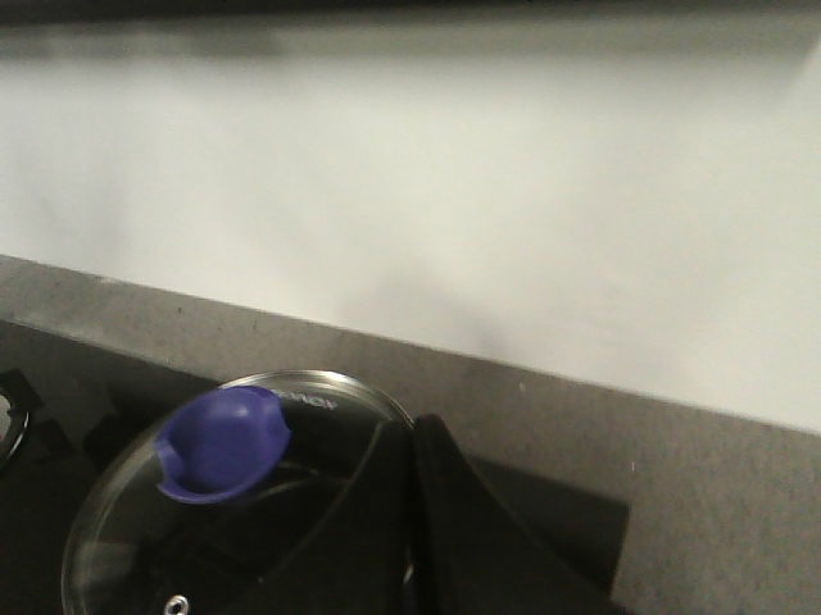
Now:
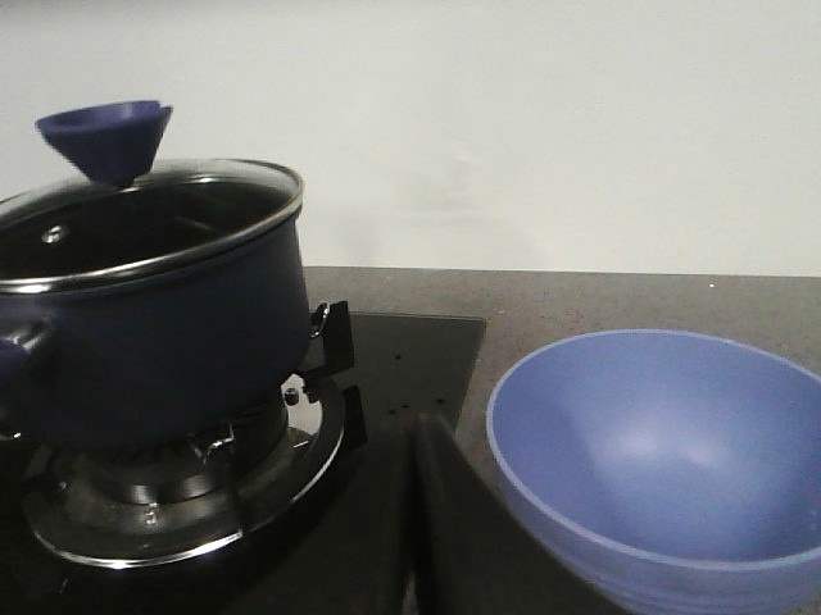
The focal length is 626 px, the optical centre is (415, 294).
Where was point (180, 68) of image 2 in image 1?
[294, 161]
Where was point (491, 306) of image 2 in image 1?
[629, 462]
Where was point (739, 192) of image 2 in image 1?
out of view
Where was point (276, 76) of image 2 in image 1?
[396, 176]
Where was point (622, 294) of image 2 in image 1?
[795, 467]
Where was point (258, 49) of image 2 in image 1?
[376, 148]
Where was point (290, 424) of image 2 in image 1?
out of view
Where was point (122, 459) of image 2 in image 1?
out of view
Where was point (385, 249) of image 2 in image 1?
[511, 348]
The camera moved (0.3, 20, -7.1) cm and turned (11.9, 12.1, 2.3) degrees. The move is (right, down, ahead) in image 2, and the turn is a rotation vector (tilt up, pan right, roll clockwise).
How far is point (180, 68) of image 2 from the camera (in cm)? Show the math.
Match in image 1: (294, 161)
Lens distortion: small
Without the rotation = (294, 161) rotated by (-11.9, -12.1, -2.3) degrees = (150, 297)
Disparity in y = 297 − 68 = 229 px
Pixels from centre = 297 − 294 = 3 px
Depth = (focal length × move down − pixels from centre × move ahead) / disparity = (626 × 20 − 3 × (-7.1)) / 229 = (12520 − (-21.3)) / 229 = 12541.3 / 229 = 54.8 cm
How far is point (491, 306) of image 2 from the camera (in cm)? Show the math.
Match in image 1: (629, 462)
Lens distortion: small
Without the rotation = (629, 462) rotated by (-11.9, -12.1, -2.3) degrees = (509, 593)
Disparity in y = 593 − 306 = 287 px
Pixels from centre = 593 − 294 = 299 px
Depth = (focal length × move down − pixels from centre × move ahead) / disparity = (626 × 20 − 299 × (-7.1)) / 287 = (12520 − (-2122.9)) / 287 = 14642.9 / 287 = 51.0 cm
